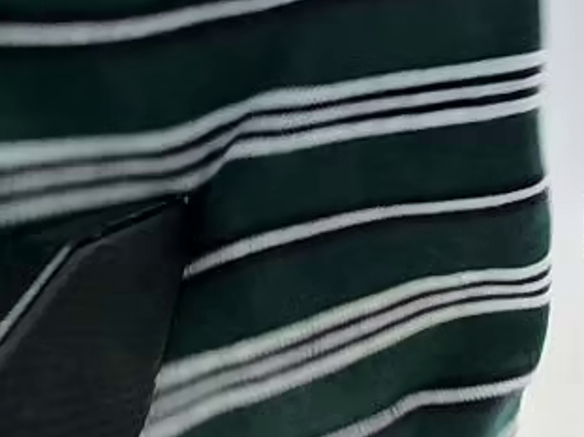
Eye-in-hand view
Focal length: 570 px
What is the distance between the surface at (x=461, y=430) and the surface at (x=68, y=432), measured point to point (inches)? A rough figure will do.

3 in

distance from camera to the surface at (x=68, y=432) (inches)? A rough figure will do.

3 in

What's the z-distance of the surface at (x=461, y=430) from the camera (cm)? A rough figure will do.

12 cm

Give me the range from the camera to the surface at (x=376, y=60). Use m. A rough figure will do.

0.10 m

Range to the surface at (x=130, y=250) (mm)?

84 mm

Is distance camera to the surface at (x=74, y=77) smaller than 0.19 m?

Yes

